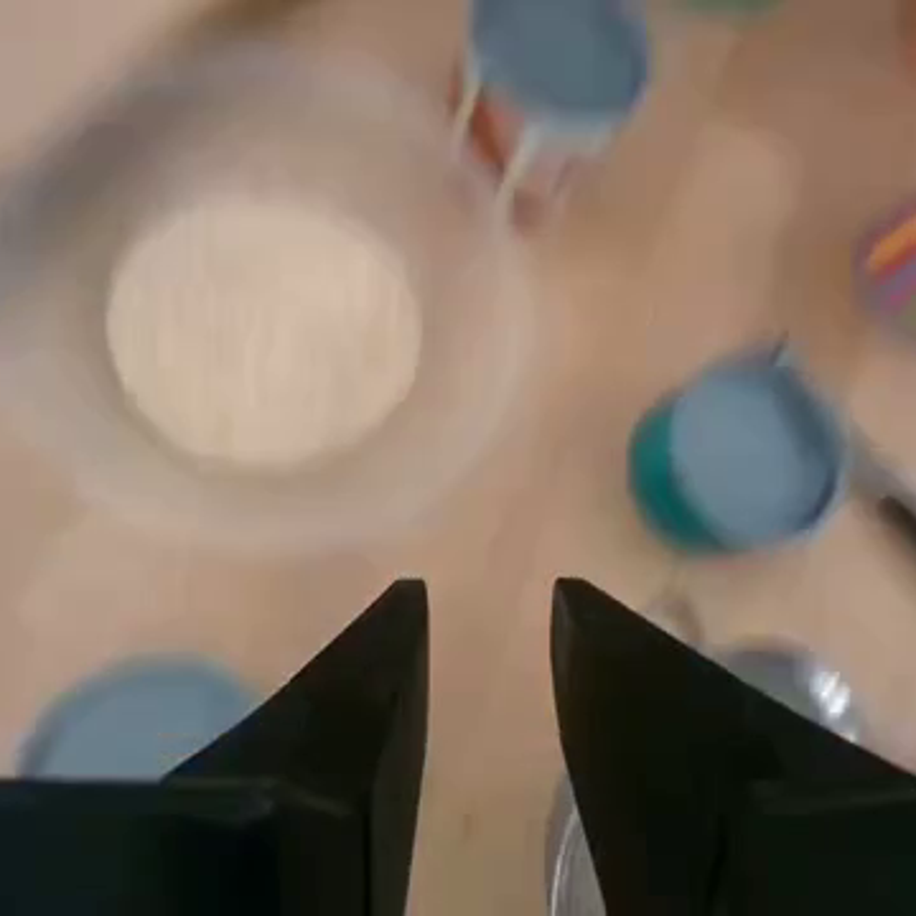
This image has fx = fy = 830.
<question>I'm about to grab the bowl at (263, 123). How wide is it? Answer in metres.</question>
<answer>0.162 metres</answer>
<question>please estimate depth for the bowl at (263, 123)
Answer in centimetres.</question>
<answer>27.0 centimetres</answer>
